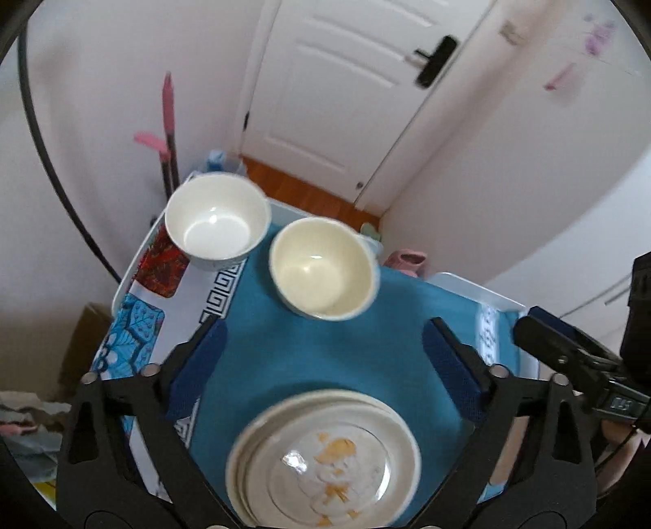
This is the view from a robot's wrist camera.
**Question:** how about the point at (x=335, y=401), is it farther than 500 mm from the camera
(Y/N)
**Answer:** N

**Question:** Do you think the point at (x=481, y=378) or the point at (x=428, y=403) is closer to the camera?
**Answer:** the point at (x=481, y=378)

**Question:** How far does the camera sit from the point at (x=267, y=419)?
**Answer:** around 188 mm

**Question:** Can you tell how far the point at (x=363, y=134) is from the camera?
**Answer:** around 1116 mm

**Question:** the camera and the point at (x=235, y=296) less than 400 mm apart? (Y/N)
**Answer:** Y

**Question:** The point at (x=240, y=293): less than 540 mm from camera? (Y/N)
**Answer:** Y

